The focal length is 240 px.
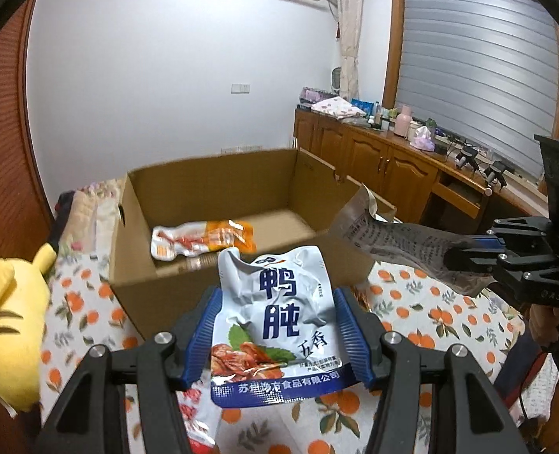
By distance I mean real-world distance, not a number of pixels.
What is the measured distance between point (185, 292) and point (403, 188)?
1.51 metres

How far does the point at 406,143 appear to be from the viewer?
4.527 ft

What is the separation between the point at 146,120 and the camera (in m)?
1.58

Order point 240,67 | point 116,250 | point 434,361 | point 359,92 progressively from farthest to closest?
point 359,92 → point 240,67 → point 116,250 → point 434,361

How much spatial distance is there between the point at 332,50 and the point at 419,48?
0.98m

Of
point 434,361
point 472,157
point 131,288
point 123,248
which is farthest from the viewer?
point 472,157

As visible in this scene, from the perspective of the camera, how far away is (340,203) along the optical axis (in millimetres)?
353

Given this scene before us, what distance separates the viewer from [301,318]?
0.337ft

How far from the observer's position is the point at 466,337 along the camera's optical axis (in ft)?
0.79

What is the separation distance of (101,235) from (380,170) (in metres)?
1.63

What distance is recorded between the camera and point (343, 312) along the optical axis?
0.10 meters

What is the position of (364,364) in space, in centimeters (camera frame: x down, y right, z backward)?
(4.8, 3.0, -7.0)

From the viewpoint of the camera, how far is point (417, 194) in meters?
1.28

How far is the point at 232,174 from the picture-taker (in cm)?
39.1

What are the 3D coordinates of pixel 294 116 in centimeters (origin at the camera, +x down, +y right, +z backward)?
(-111.7, 14.6, -222.9)

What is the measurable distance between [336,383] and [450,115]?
192.7 centimetres

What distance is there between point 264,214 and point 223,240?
0.12 metres

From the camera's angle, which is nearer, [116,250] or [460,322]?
[116,250]

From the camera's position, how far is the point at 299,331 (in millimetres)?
99

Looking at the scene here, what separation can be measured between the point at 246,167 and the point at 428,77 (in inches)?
72.65

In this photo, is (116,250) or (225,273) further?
(116,250)

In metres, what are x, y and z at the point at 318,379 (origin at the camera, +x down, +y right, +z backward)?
(0.065, 0.016, -0.086)

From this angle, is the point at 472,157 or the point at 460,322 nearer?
the point at 460,322
